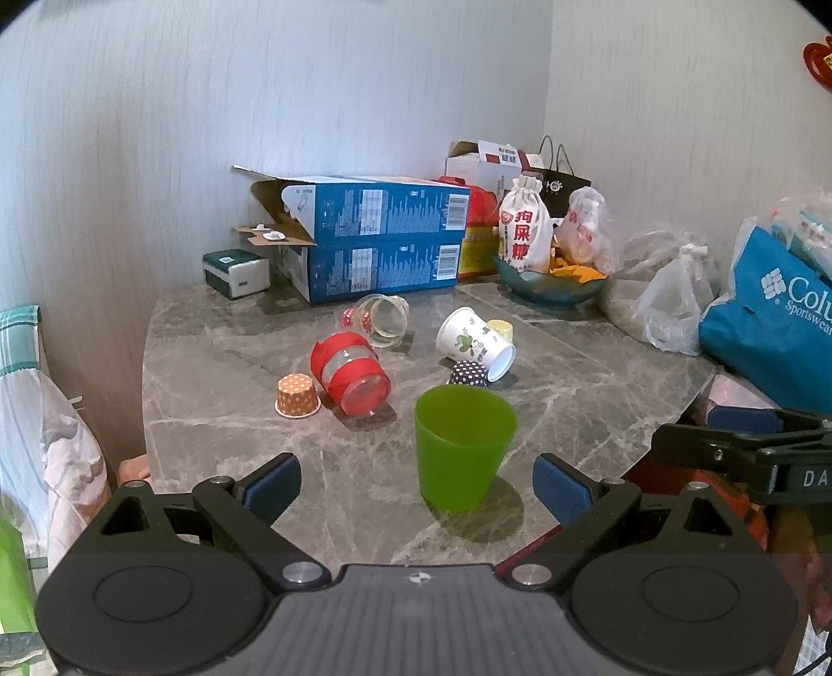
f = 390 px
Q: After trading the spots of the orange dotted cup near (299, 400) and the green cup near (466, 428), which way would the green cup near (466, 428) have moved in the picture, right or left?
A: left
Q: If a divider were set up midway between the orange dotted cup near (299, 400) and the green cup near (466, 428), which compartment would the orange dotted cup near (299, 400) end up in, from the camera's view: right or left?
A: left
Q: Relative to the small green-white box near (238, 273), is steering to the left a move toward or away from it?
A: toward
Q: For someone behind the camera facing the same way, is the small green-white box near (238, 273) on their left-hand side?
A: yes
